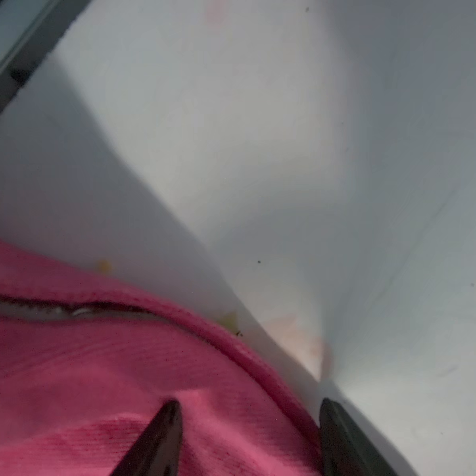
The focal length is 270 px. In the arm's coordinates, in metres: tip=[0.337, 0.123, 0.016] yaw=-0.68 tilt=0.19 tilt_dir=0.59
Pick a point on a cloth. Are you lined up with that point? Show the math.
Cloth: at (73, 415)
Going straight down, the gripper lands at: (249, 404)
Gap right in the image ≈ -0.055 m
Gap up in the image ≈ 0.007 m (measured in the arm's xy plane; from this camera angle, the point appears below the landing spot)
Image right, in the arm's axes = (cos(yaw), sin(yaw)) = (cos(-0.68), sin(-0.68)) = (0.778, -0.629)
Image up, in the arm's axes = (-sin(yaw), cos(yaw)) = (0.629, 0.778)
Move = gap right × image right + gap up × image up = -0.055 × (0.778, -0.629) + 0.007 × (0.629, 0.778) = (-0.038, 0.040) m
Goal = tip + move = (0.337, 0.123) + (-0.038, 0.040) = (0.299, 0.163) m
Distance to move = √((-0.038)² + 0.040²) = 0.055 m
Lined up (within 0.02 m)? 0.055 ≥ 0.02, so no
